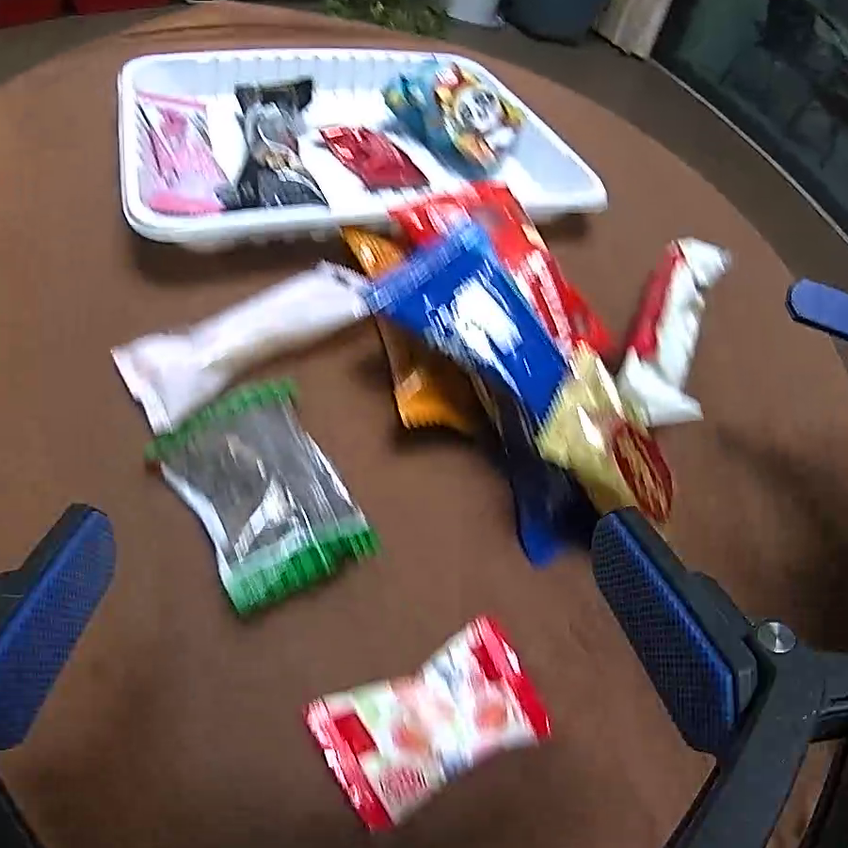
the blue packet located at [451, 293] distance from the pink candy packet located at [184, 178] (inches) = 6.3
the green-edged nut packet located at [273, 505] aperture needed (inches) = 2.0
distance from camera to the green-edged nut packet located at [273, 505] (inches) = 7.9
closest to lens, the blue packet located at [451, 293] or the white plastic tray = blue packet
